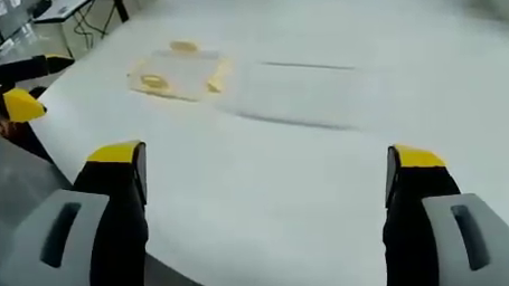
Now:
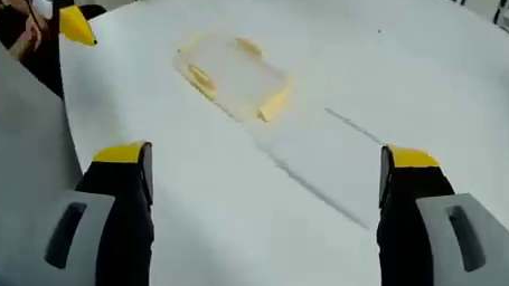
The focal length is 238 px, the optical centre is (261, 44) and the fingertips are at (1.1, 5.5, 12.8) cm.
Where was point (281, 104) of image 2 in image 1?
[226, 75]
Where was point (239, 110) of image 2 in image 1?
[193, 92]
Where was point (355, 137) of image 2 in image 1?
[300, 72]
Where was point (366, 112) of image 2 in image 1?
[301, 52]
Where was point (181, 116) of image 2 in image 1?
[149, 118]
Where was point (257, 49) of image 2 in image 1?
[193, 46]
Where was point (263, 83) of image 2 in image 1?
[205, 67]
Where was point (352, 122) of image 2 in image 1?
[292, 62]
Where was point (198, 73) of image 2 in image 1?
[151, 79]
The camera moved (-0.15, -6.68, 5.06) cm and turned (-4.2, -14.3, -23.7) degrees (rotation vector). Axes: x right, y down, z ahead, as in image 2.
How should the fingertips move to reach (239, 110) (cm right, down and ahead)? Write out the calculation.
Match in image 1: (193, 92)
Lens distortion: small
Corrected for the turn = (193, 92) rotated by (4.2, 14.3, 23.7) degrees = (244, 55)
Shift in y = 55 − 110 = -55 px
Pixels from centre = 55 − 44 = 11 px
Depth = (focal length × move down − pixels from centre × move ahead) / shift = (238 × (-6.68) − 11 × 5.06) / (-55) = (-1589.84 − 55.66) / (-55) = -1645.5 / (-55) = 29.9 cm
Right of the camera ≈ -2.8 cm
Down from the camera ≈ 8.6 cm
From the fingertips = (right, down, depth) − fingertips = (-2.8, 8.6, 29.9) − (1.1, 5.5, 12.8) = (-3.9, 3.1, 17.1) cm
Between the fingers? no
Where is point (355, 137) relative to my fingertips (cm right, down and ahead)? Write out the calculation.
Match in image 1: (300, 72)
Lens distortion: too large to triangulate
Depth by eye ≈ 26.7 cm
Right of the camera ≈ 11.8 cm
Down from the camera ≈ 11.9 cm
From the fingertips = (right, down, depth) − fingertips = (11.8, 11.9, 26.7) − (1.1, 5.5, 12.8) = (10.7, 6.4, 13.9) cm
Between the fingers? no
